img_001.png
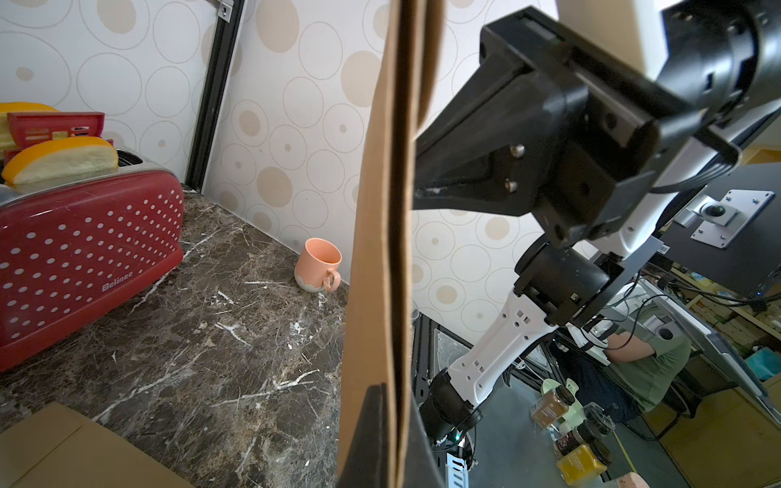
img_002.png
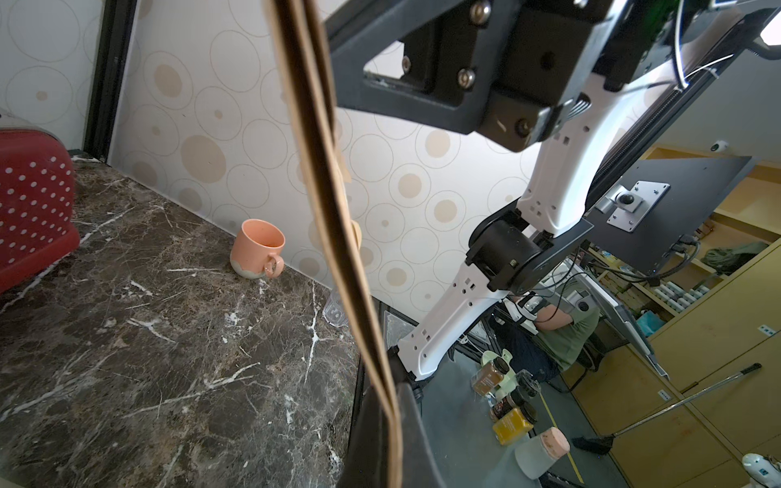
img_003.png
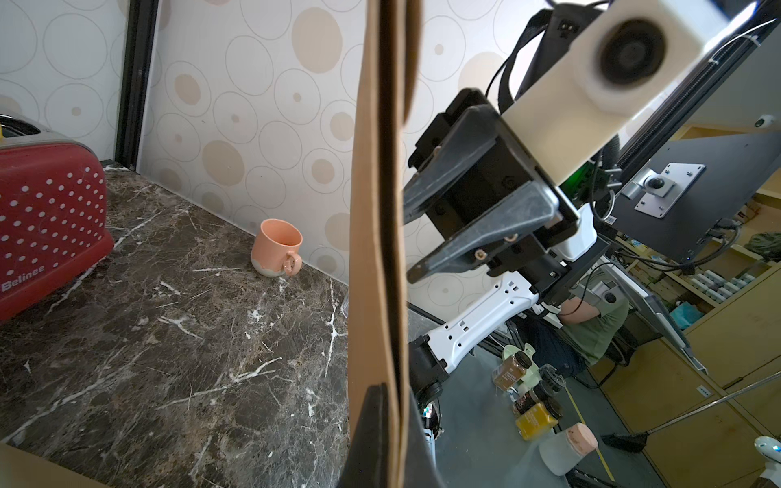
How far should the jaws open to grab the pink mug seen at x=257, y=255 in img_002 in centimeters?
10.2 centimeters.
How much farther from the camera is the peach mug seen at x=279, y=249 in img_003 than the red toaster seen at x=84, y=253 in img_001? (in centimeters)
23.7 centimeters.
